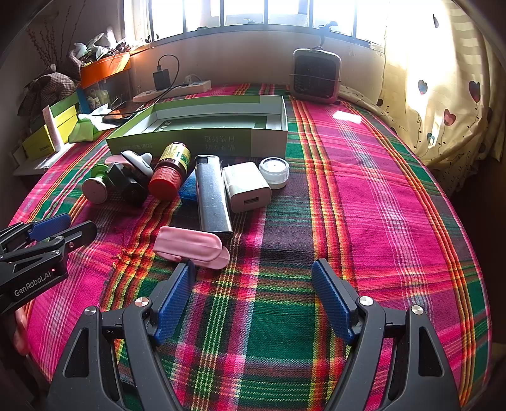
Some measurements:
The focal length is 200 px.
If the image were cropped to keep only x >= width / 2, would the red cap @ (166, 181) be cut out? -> yes
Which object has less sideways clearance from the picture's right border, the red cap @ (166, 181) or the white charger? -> the white charger
